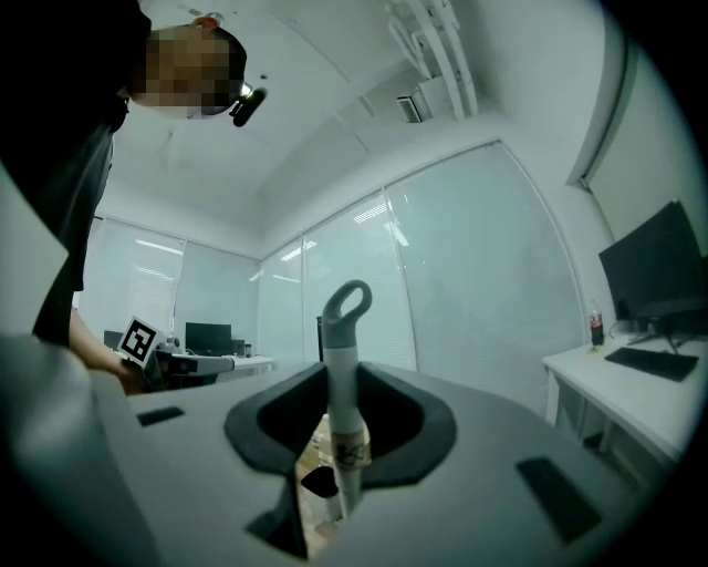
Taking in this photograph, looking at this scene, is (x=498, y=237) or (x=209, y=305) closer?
(x=498, y=237)

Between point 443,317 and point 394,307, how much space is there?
350mm

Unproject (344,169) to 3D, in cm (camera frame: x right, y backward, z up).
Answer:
(-7.9, -179.5, 136.5)

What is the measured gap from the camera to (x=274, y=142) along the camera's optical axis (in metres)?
1.848

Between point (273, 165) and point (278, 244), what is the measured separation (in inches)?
51.39

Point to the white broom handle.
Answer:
[344, 400]

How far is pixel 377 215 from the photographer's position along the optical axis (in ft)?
4.670

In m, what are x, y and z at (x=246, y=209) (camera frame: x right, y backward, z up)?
(-1.910, -2.614, 1.334)

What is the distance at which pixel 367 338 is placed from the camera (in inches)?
50.67

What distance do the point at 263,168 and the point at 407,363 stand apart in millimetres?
3237

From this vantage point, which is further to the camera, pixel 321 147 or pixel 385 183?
pixel 321 147

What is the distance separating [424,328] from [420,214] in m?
0.854

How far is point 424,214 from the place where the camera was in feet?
3.862

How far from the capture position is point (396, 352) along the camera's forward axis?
1136 mm

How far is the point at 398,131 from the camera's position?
141.7 cm

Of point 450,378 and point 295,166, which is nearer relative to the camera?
point 450,378

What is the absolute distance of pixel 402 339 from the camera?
1.129m

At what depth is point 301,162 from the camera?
7.180 ft
